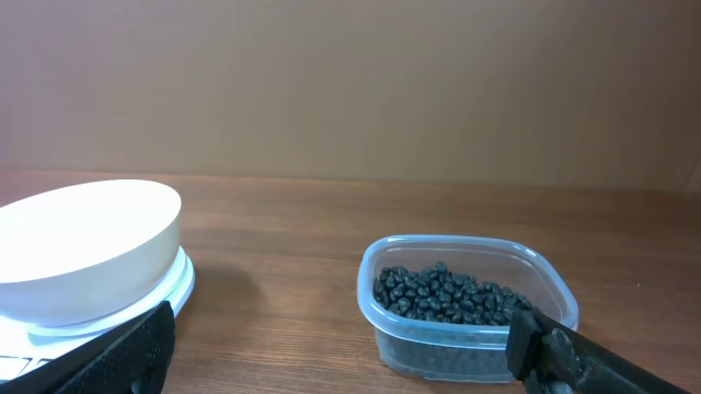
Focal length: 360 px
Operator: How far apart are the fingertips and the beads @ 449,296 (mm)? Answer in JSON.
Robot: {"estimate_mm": 214}
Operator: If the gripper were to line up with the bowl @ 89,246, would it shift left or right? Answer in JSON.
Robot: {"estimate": "left"}
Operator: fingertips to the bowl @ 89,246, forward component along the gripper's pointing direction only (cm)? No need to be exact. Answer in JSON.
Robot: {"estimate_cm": 23}
